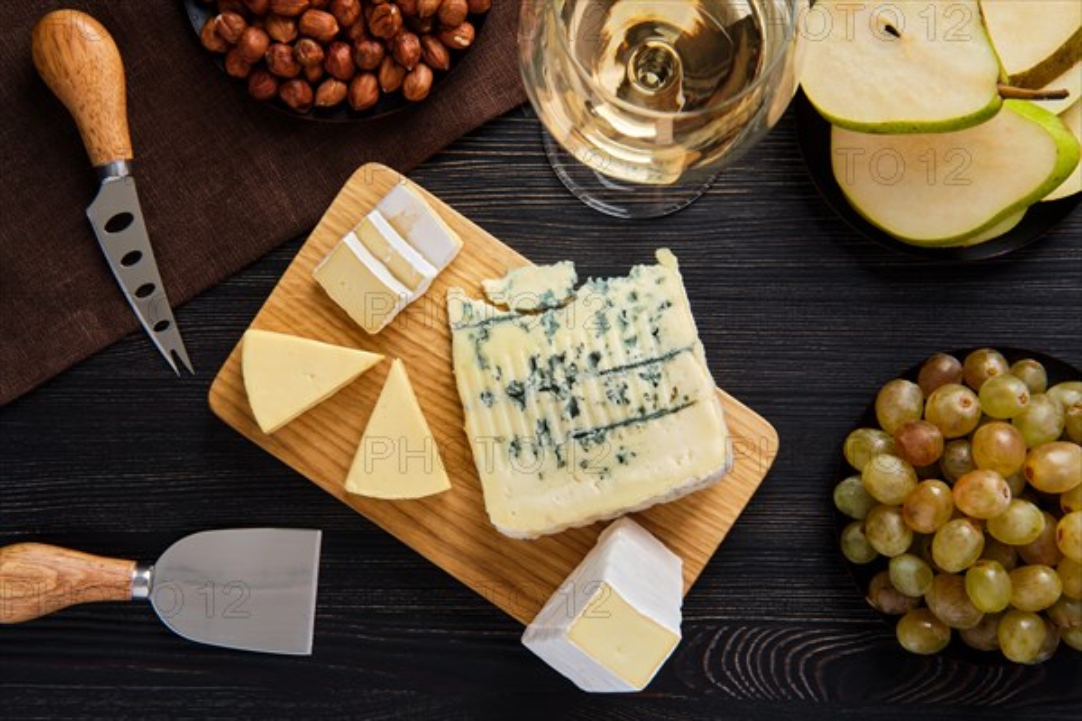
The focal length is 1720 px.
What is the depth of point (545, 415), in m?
0.731
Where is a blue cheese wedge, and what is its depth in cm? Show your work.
Position in the image: (588, 402)
Edges: (466, 431), (707, 370)
Span in the image = sqrt((707 - 466)^2 + (431 - 370)^2) = 249 px
Real span: about 10.6 cm
Depth = focal length * real span / span in the image = 1720 * 10.6 / 249 = 73.2 cm
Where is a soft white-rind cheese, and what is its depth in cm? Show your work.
Position in the image: (614, 613)
Edges: (572, 680), (659, 541)
Span in the image = sqrt((659 - 572)^2 + (680 - 541)^2) = 164 px
Real span: about 6.7 cm
Depth = focal length * real span / span in the image = 1720 * 6.7 / 164 = 70.3 cm
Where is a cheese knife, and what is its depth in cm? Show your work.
Position in the image: (112, 155)
Edges: (62, 11), (174, 372)
Span in the image = sqrt((174 - 62)^2 + (372 - 11)^2) = 378 px
Real span: about 16.0 cm
Depth = focal length * real span / span in the image = 1720 * 16.0 / 378 = 72.8 cm
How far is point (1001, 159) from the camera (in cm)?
72.5
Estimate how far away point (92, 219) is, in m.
0.743
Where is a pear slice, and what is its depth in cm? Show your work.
Position in the image: (954, 173)
Edges: (844, 191), (1077, 154)
Span in the image = sqrt((1077 - 844)^2 + (191 - 154)^2) = 236 px
Real span: about 10.1 cm
Depth = focal length * real span / span in the image = 1720 * 10.1 / 236 = 73.6 cm
